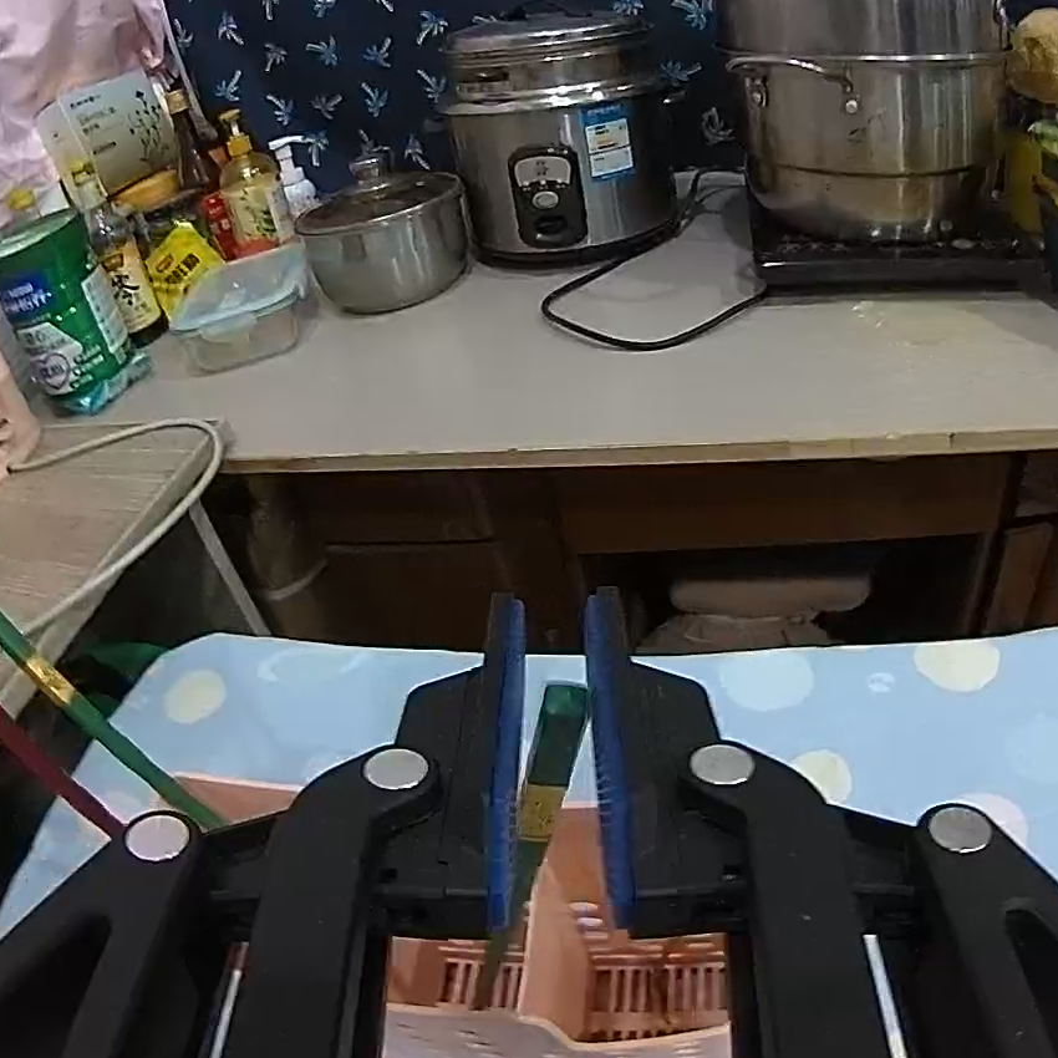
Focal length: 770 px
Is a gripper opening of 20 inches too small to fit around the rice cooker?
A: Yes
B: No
B
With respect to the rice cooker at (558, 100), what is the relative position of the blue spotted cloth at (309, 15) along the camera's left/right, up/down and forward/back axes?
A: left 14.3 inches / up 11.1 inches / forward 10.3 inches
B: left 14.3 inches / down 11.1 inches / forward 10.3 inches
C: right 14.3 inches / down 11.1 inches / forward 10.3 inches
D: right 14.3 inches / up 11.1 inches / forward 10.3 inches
A
